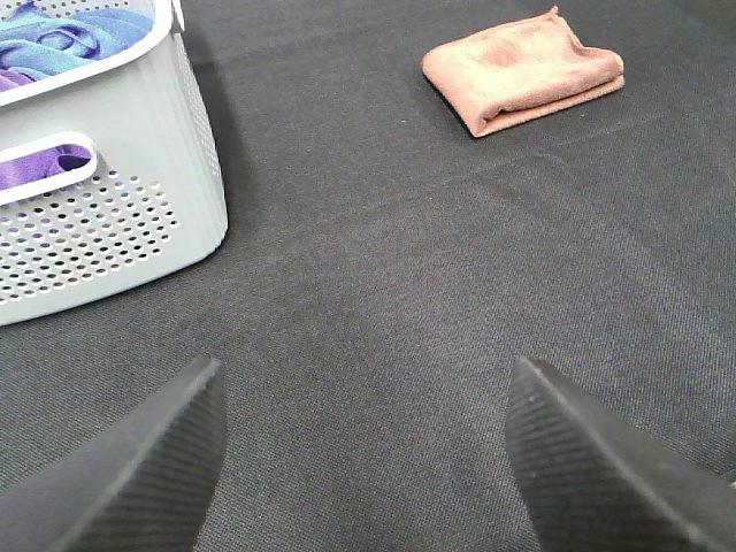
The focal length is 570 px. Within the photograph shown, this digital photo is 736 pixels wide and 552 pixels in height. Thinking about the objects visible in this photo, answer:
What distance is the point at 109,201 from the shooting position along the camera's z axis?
0.374m

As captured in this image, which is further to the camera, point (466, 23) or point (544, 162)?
point (466, 23)

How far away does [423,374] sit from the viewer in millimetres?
390

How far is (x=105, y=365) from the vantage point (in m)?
0.408

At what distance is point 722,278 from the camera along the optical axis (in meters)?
0.428

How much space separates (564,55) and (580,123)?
8.7 cm

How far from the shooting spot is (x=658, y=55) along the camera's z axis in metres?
0.622

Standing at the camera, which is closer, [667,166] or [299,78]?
[667,166]

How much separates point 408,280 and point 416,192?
3.89 inches

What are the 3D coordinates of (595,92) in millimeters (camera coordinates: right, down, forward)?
(231, -160, 577)

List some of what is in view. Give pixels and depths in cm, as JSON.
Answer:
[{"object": "blue cloth", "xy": [69, 39], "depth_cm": 50.3}]

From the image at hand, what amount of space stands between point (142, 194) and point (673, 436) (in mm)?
371

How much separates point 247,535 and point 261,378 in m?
0.099

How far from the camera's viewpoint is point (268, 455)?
35.8 cm

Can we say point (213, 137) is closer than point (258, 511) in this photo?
No

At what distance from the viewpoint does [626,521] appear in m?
0.073

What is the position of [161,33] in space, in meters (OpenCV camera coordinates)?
(-0.118, -0.126, 0.332)

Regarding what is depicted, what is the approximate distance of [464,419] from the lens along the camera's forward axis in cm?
36.7
